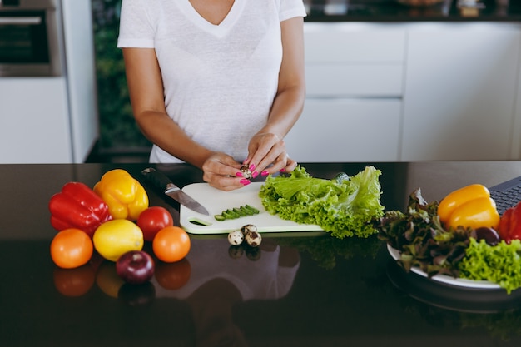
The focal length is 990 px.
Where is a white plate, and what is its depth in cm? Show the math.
Location: (448, 278)
Edge pixels: (389, 253), (500, 288)
Apparent size = sqrt((500 - 389)^2 + (288 - 253)^2) = 116 px
Actual size ≈ 17.9 cm
Depth = focal length * actual size / apparent size = 990 * 17.9 / 116 = 152.8 cm
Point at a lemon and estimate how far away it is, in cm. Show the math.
Location: (117, 239)
Edge pixels: (94, 244), (142, 233)
Apparent size = sqrt((142 - 94)^2 + (244 - 233)^2) = 49 px
Actual size ≈ 8.1 cm
Depth = focal length * actual size / apparent size = 990 * 8.1 / 49 = 163.7 cm
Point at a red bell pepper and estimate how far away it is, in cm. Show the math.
Location: (77, 209)
Edge pixels: (49, 203), (111, 216)
Apparent size = sqrt((111 - 49)^2 + (216 - 203)^2) = 63 px
Actual size ≈ 11.0 cm
Depth = focal length * actual size / apparent size = 990 * 11.0 / 63 = 172.9 cm
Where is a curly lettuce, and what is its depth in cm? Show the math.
Location: (327, 200)
Edge pixels: (259, 194), (382, 207)
Apparent size = sqrt((382 - 259)^2 + (207 - 194)^2) = 124 px
Actual size ≈ 22.4 cm
Depth = focal length * actual size / apparent size = 990 * 22.4 / 124 = 178.8 cm
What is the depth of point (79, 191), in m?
1.724
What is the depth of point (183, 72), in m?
2.294
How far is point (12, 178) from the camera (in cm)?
207.9
